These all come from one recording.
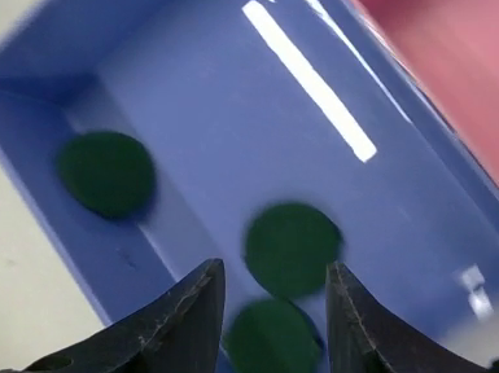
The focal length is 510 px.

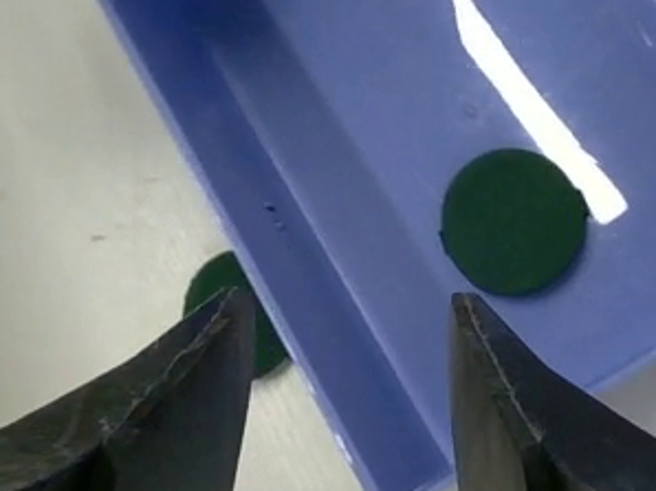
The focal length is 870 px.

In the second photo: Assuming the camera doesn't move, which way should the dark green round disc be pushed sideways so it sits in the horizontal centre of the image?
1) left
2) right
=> 1) left
